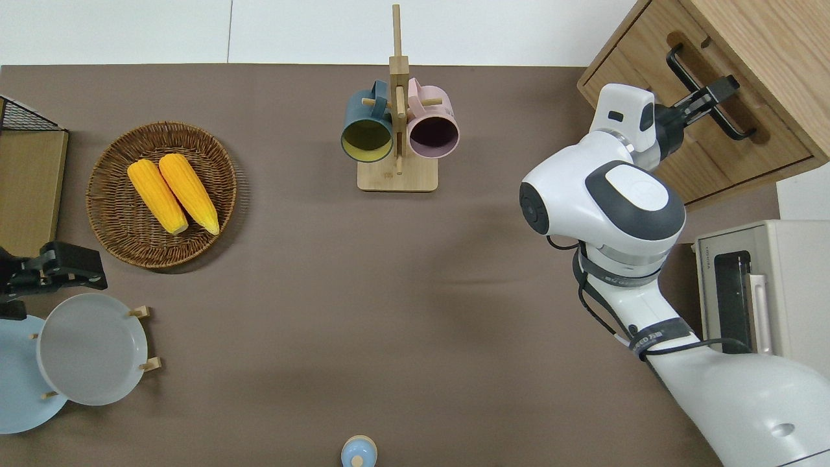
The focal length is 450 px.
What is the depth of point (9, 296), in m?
0.427
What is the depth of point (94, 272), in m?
0.468
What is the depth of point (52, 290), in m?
0.457
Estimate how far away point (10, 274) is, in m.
0.407
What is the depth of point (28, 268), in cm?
42.6
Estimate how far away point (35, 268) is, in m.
0.429
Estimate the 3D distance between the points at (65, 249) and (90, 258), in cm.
3.6
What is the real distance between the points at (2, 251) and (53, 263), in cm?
3.8
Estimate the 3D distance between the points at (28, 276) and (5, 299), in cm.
5.3
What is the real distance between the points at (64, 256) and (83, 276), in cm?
4.9
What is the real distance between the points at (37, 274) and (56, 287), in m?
0.028
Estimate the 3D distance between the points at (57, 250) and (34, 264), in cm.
2.4
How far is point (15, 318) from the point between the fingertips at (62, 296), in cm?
4.6
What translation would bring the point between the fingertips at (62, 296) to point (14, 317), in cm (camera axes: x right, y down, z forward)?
-3.5, 2.0, -2.2
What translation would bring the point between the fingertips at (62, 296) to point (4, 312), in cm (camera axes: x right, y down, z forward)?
-3.7, 1.3, -3.2
